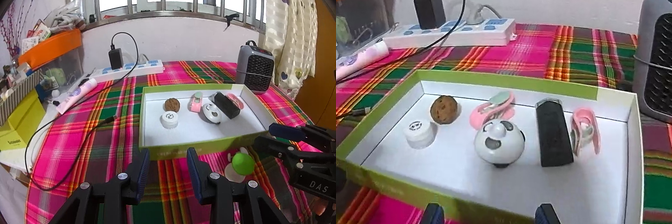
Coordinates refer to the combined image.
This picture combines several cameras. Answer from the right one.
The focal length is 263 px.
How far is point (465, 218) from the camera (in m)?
0.173
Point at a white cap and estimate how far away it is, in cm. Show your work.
Pixel: (419, 134)
Edges: (419, 120), (423, 148)
Apparent span = sqrt((423 - 419)**2 + (148 - 120)**2) = 28 px
Physical span ~ 2.6 cm
Depth = focal length * physical span / apparent span = 263 * 2.6 / 28 = 24.4 cm
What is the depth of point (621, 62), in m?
0.333
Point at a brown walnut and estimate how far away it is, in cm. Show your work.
Pixel: (444, 109)
Edges: (434, 100), (455, 120)
Apparent span = sqrt((455 - 434)**2 + (120 - 100)**2) = 29 px
Physical span ~ 2.9 cm
Depth = focal length * physical span / apparent span = 263 * 2.9 / 29 = 26.3 cm
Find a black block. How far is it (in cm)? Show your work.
Pixel: (554, 134)
Edges: (538, 134), (567, 131)
Apparent span = sqrt((567 - 538)**2 + (134 - 131)**2) = 29 px
Physical span ~ 2.4 cm
Depth = focal length * physical span / apparent span = 263 * 2.4 / 29 = 21.8 cm
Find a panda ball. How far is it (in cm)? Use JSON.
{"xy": [500, 142], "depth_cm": 21.1}
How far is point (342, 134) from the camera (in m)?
0.283
